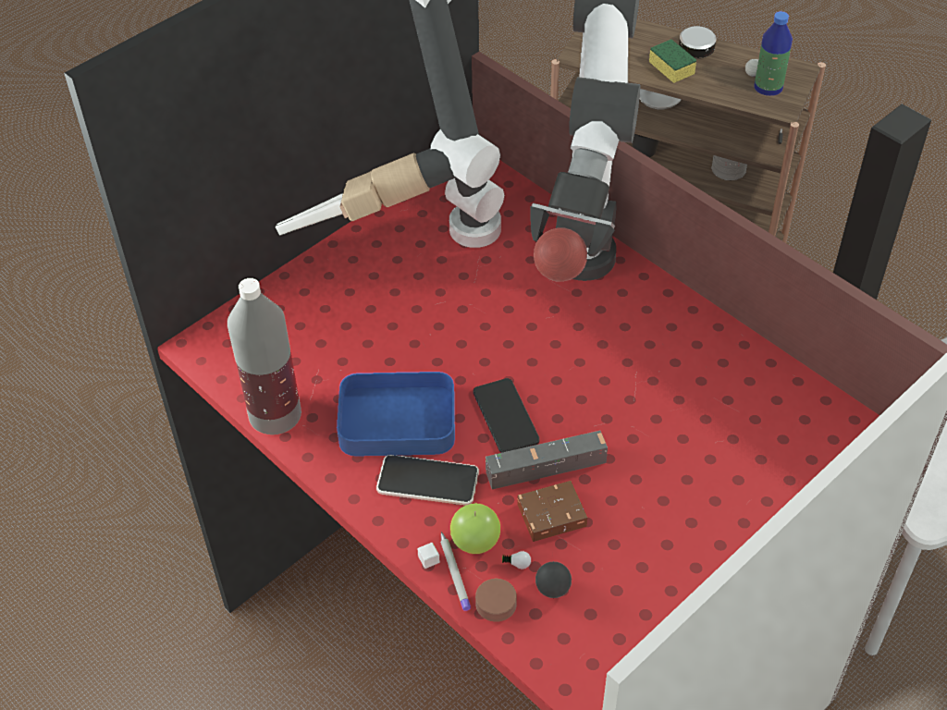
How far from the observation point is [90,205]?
3.947m

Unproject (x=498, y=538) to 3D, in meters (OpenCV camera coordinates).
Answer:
(0.039, 0.284, 2.134)

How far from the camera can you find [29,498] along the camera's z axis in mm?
3290

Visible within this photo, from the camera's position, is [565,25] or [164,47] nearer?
[164,47]

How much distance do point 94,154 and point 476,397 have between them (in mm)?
723

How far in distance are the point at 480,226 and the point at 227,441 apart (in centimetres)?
66.4

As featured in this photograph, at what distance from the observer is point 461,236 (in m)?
2.527

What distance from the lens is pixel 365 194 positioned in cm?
208.4

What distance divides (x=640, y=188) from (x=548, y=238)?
0.412 m

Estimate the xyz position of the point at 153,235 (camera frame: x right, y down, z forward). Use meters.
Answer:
(-0.519, -0.194, 2.236)

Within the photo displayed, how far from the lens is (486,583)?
2055 millimetres

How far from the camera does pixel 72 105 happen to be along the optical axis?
13.901 ft

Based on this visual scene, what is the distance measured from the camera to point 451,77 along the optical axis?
6.791ft

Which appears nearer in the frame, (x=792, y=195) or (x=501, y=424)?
(x=501, y=424)

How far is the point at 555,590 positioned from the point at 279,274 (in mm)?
835

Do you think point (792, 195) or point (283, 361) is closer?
point (283, 361)

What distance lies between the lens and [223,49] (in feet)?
6.954
